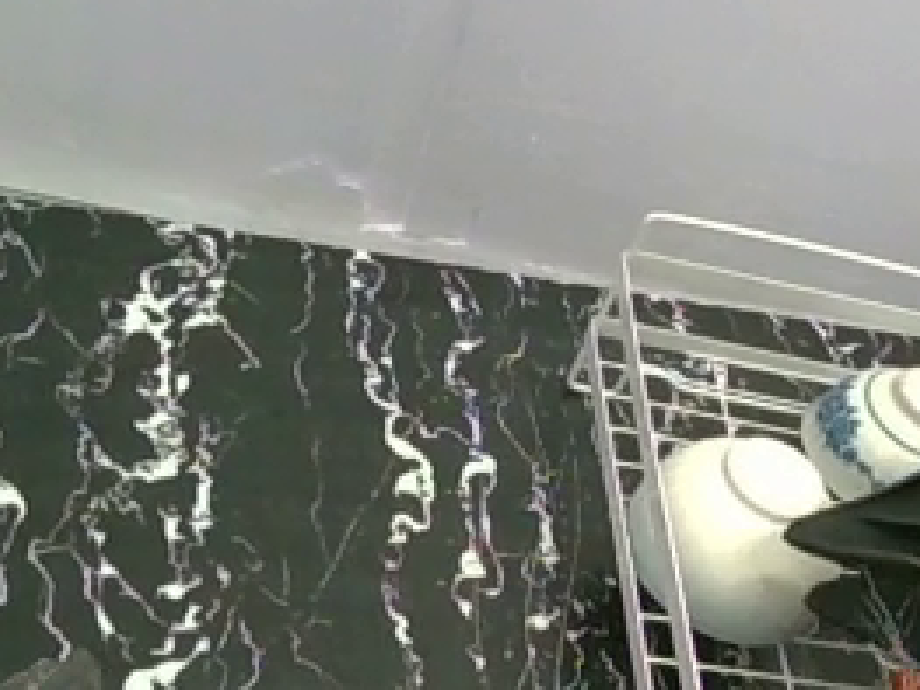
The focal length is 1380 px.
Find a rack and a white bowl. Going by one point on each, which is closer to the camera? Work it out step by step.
Rack: at (729, 323), depth ≈ 95.5 cm
White bowl: at (736, 492), depth ≈ 68.1 cm
Depths: 68.1 < 95.5
Answer: white bowl
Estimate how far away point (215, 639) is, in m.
0.663
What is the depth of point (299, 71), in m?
0.812
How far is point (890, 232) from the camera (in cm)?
95.1
